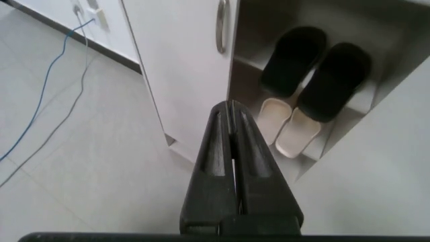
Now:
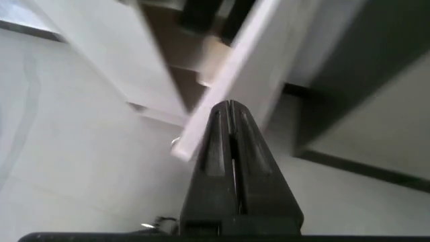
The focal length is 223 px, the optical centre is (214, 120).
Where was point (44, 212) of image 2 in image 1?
[38, 220]
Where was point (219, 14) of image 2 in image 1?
[301, 85]
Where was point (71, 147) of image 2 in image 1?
[91, 160]
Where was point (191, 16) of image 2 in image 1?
[274, 79]
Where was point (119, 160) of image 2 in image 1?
[133, 188]
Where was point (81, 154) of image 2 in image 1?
[98, 170]
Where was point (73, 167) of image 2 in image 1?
[85, 181]
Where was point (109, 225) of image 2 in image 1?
out of view
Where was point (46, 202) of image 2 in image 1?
[45, 209]
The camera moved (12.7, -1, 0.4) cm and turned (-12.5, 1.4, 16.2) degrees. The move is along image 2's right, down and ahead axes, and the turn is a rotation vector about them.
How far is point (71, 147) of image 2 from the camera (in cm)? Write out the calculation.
Match in image 1: (91, 160)
Lens distortion: small
Corrected for the turn = (91, 160) rotated by (12.5, -1.4, -16.2) degrees = (97, 145)
Shift in x = 97 − 71 = 26 px
Pixels from centre = 97 − 214 = -117 px
Depth = (focal length × move right − pixels from centre × move ahead) / shift = (223 × 12.7 − (-117) × 0.4) / 26 = (2832.1 − (-46.8)) / 26 = 2878.9 / 26 = 110.7 cm
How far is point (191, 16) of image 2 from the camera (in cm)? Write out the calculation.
Match in image 1: (274, 79)
Lens distortion: small
Corrected for the turn = (274, 79) rotated by (12.5, -1.4, -16.2) degrees = (251, 11)
Shift in x = 251 − 191 = 60 px
Pixels from centre = 251 − 214 = 37 px
Depth = (focal length × move right − pixels from centre × move ahead) / shift = (223 × 12.7 − 37 × 0.4) / 60 = (2832.1 − 14.8) / 60 = 2817.3 / 60 = 47.0 cm
